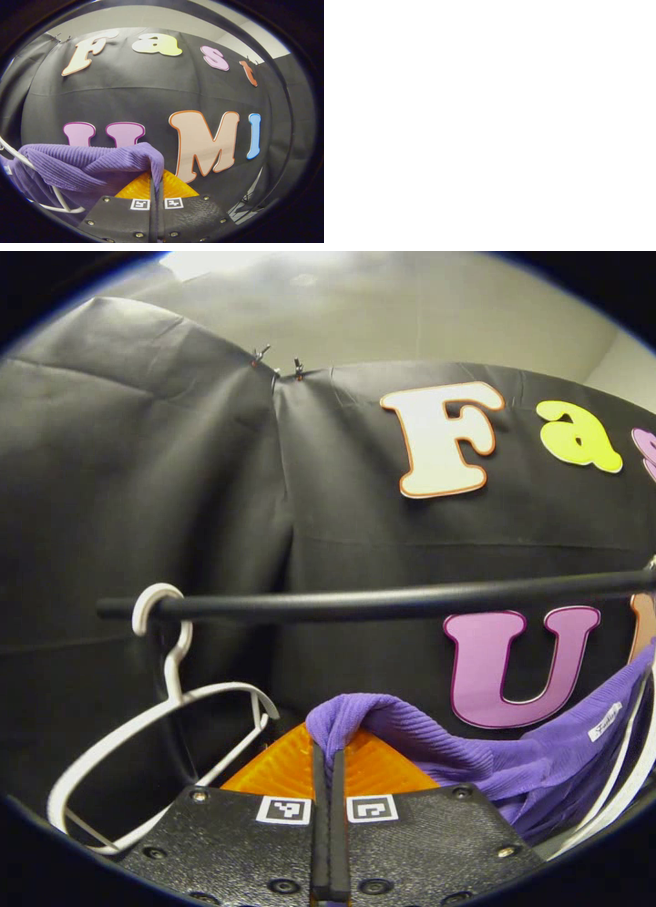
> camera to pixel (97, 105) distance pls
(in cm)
30.6 cm
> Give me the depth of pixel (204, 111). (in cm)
37.1 cm
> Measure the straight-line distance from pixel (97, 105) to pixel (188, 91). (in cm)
31.6 cm
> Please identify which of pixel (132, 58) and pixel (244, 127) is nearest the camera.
Pixel (132, 58)
